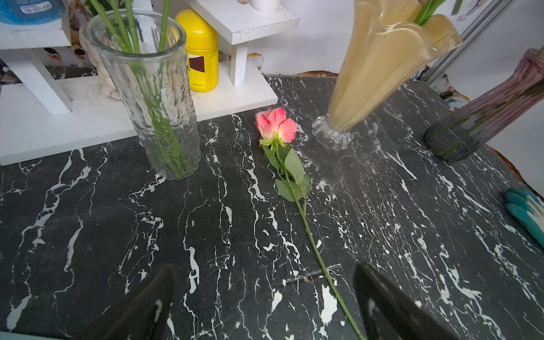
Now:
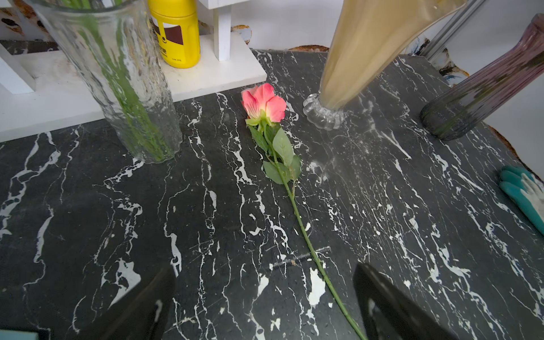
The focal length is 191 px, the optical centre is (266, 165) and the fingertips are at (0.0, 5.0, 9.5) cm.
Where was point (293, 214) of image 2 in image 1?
[304, 231]
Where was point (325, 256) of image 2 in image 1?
[337, 273]
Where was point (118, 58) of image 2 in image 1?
[158, 89]
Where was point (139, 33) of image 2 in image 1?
[179, 70]
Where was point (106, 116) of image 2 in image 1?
[140, 136]
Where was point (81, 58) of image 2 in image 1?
[130, 90]
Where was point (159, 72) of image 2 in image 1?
[189, 99]
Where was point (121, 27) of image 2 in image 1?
[165, 67]
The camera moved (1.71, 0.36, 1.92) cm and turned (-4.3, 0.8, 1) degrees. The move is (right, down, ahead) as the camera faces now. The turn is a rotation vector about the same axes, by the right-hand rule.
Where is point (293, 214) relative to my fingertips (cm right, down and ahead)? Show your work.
Match in image 1: (304, 231)
Lens distortion: small
Corrected for the turn = (304, 231) rotated by (4.3, -0.8, -1) degrees = (301, 215)
Shift in x = 301 - 293 = 8 px, too small to triangulate
Estimated depth: about 29.7 cm
Right of the camera: about 4.2 cm
Down from the camera: about 7.1 cm
Offset = (right, down, depth) - fingertips = (4.2, 7.1, 29.7) - (0.0, 5.0, 9.5) = (4.2, 2.1, 20.2) cm
Between the fingers? no
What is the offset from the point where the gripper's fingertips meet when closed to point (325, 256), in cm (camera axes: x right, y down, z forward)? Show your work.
Match in image 1: (337, 273)
Lens distortion: small
Corrected for the turn = (337, 273) rotated by (4.3, -0.8, -1) degrees = (333, 253)
Shift in x = 333 - 325 = 8 px, too small to triangulate
Estimated depth: about 27.7 cm
Right of the camera: about 8.7 cm
Down from the camera: about 12.3 cm
Offset = (right, down, depth) - fingertips = (8.7, 12.3, 27.7) - (0.0, 5.0, 9.5) = (8.7, 7.3, 18.2) cm
Between the fingers? no
